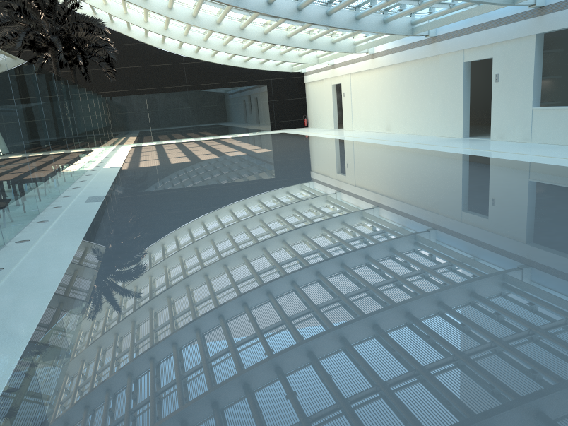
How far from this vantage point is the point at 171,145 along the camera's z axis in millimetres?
33470

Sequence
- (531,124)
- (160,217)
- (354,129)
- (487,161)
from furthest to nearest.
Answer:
(354,129), (531,124), (487,161), (160,217)

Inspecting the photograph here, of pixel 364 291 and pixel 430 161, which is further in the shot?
pixel 430 161

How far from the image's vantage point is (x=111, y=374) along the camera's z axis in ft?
12.5

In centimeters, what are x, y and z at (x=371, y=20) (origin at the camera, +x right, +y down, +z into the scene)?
(283, -609, 2133)

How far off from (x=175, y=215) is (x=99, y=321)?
17.0ft

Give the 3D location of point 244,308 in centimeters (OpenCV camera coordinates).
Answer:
(-32, 76, 492)

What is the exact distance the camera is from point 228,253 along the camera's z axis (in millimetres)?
6937

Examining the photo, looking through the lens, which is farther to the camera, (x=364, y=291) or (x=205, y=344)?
(x=364, y=291)

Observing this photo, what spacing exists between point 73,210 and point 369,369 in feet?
29.5

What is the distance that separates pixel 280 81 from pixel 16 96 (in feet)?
97.3

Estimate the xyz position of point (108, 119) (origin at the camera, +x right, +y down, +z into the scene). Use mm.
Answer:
(-9601, -5000, 35381)

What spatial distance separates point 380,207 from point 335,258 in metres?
3.01

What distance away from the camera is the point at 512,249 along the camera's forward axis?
19.9ft

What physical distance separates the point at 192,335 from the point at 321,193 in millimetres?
6845

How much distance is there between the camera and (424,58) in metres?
22.9

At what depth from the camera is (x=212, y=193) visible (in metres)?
12.4

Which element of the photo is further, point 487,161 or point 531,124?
point 531,124

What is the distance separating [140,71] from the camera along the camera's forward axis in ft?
125

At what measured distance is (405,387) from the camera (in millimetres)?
3270

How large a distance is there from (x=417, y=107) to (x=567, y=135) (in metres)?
8.97

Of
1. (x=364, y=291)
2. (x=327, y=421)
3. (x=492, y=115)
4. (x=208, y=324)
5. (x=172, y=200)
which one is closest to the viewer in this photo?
(x=327, y=421)

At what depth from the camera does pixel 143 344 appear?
4297 mm
